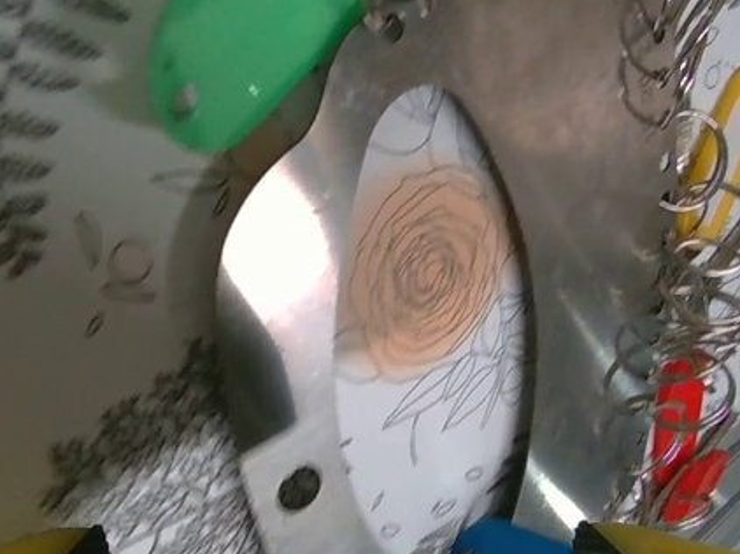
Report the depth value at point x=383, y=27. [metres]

0.101 m

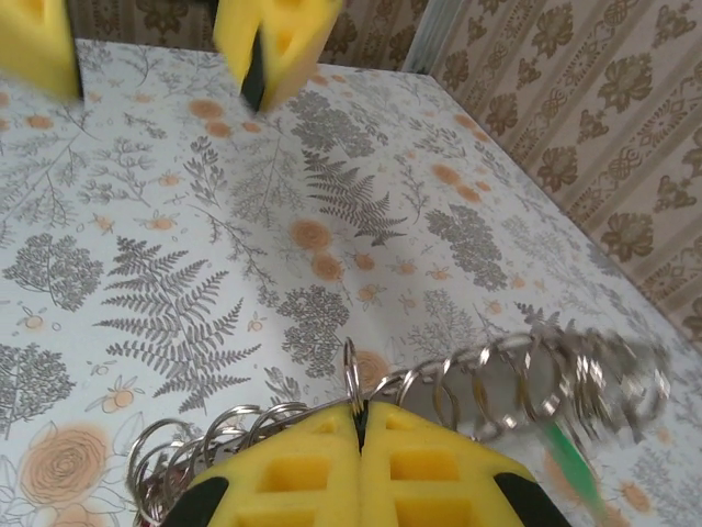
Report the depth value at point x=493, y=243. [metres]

0.493 m

